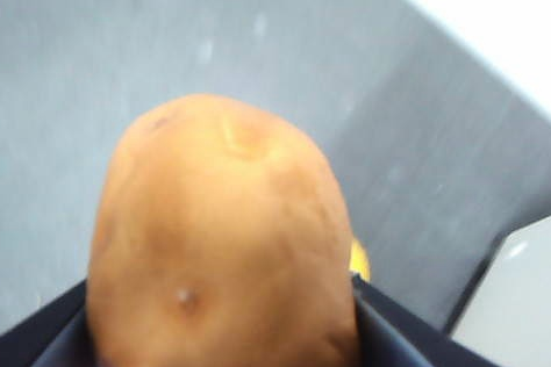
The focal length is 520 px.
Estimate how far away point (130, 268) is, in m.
0.090
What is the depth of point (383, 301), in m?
0.114
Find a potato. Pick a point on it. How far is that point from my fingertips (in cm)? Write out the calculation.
Where the fingertips would meet: at (236, 308), depth ≈ 12.3 cm
Potato: at (223, 266), depth ≈ 8.5 cm
Forward = object depth - fingertip depth = 8.5 - 12.3 = -3.8 cm
Right of the fingertips ≈ -0.2 cm
Down from the fingertips ≈ -1.6 cm
Distance = √(forward² + right² + down²) = √((-3.8)² + (-0.2)² + (-1.6)²) = 4.1 cm
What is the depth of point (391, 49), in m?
0.564
